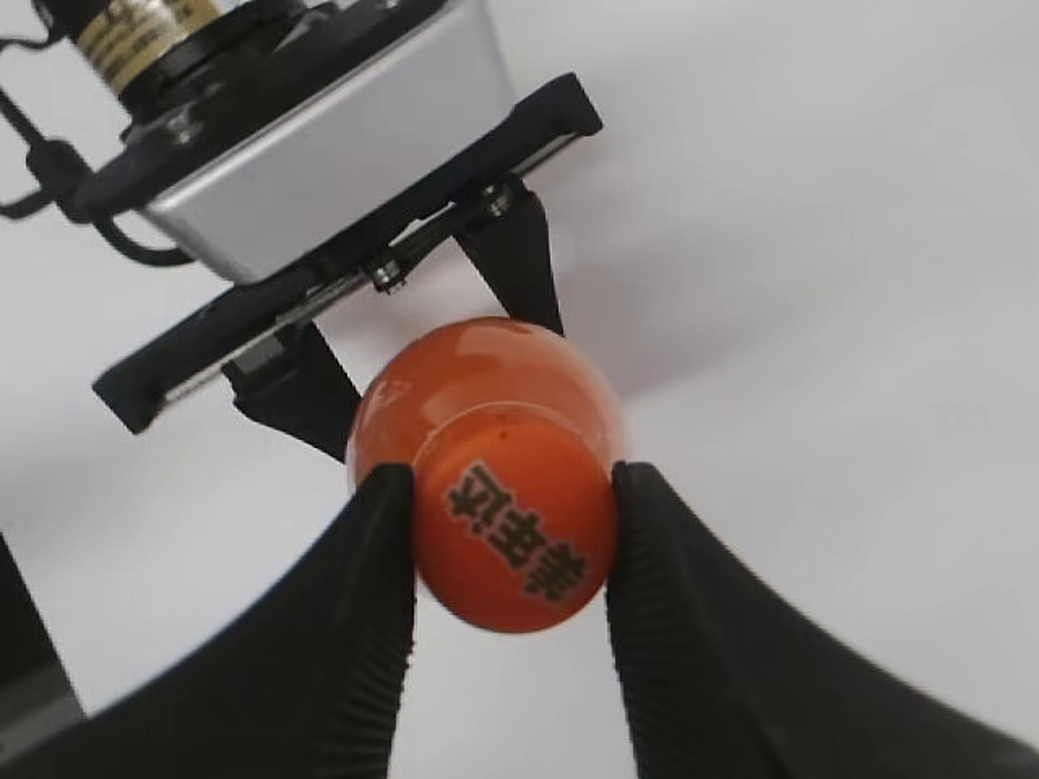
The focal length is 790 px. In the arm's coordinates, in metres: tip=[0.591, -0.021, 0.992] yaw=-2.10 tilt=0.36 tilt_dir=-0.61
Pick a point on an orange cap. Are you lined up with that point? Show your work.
Orange cap: pixel (512, 534)
Spot straight below the gripper: (515, 526)
Error right in the picture ≈ -0.001 m
Error up in the picture ≈ 0.004 m
Picture right, in the arm's axes = (cos(yaw), sin(yaw)) = (cos(-2.10), sin(-2.10)) = (-0.505, -0.863)
Picture up, in the arm's axes = (-sin(yaw), cos(yaw)) = (0.863, -0.505)
Move = error right · picture right + error up · picture up = -0.001 · (-0.505, -0.863) + 0.004 · (0.863, -0.505) = (0.004, -0.001) m
Target = tip + move = (0.591, -0.021) + (0.004, -0.001) = (0.595, -0.022) m
Length of the move = √(0.004² + (-0.001)²) = 0.004 m
Lined up (within 0.02 m)? 0.004 < 0.02, so yes
